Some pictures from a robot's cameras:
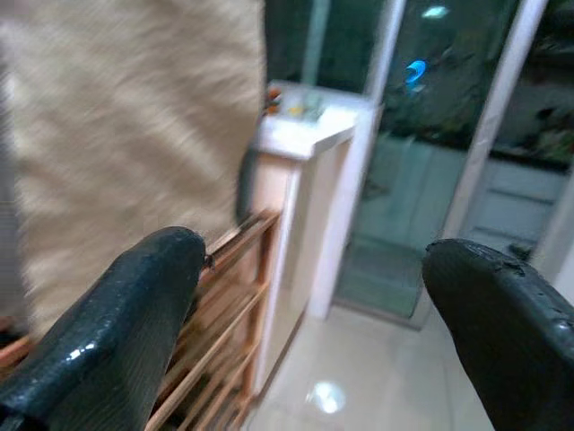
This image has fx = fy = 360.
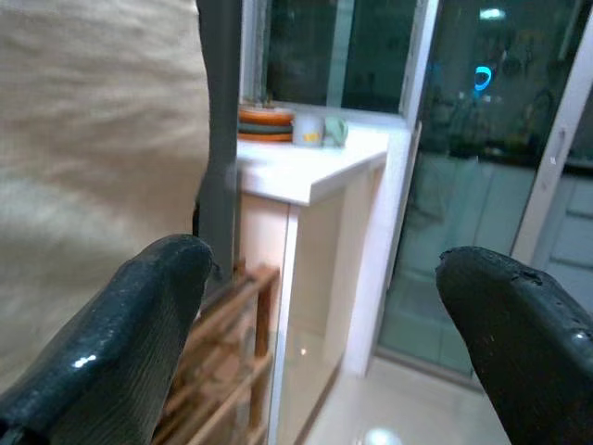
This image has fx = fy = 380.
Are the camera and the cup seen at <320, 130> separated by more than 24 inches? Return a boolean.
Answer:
True
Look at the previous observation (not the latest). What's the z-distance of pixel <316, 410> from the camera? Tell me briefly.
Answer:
Pixel <316, 410> lies at roughly 39 inches from the camera.
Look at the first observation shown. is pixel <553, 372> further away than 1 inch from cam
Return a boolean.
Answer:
True
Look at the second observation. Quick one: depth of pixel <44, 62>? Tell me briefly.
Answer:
The camera's distance to pixel <44, 62> comes out to 10 inches.
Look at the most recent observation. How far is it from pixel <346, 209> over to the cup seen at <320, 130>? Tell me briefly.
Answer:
Straight-line distance, pixel <346, 209> to the cup seen at <320, 130>: 9 inches.
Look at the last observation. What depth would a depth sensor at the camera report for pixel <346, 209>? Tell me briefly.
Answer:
The camera is separated from pixel <346, 209> by 34 inches.
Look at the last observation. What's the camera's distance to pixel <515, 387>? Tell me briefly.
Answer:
Along the camera's viewing axis, pixel <515, 387> is 3 inches out.
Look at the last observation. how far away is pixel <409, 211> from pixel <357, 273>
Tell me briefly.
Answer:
The Euclidean distance from pixel <357, 273> to pixel <409, 211> measures 12 inches.
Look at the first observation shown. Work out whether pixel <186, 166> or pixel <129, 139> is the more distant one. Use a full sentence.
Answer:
Comparing pixel <129, 139> and pixel <186, 166>, the more distant object is pixel <186, 166>.
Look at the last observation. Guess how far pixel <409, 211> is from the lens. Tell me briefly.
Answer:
In camera coordinates, pixel <409, 211> has a depth of 47 inches.
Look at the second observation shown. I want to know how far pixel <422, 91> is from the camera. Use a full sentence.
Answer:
As far as I can tell, pixel <422, 91> is 40 inches from the camera.
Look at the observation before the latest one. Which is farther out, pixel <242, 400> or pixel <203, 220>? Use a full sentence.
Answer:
Of pixel <242, 400> and pixel <203, 220>, the one farther from the camera is pixel <242, 400>.
